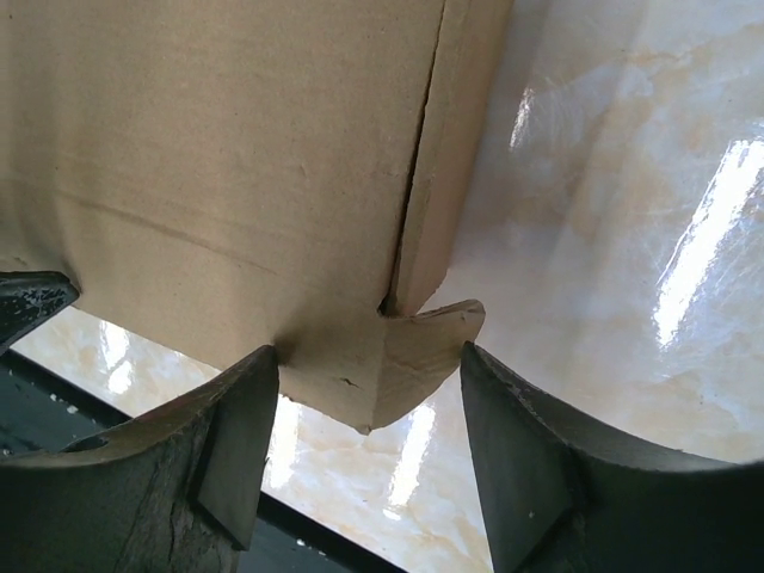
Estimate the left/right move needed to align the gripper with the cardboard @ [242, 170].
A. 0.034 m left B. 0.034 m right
A
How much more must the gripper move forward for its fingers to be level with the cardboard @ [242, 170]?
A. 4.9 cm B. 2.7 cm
B
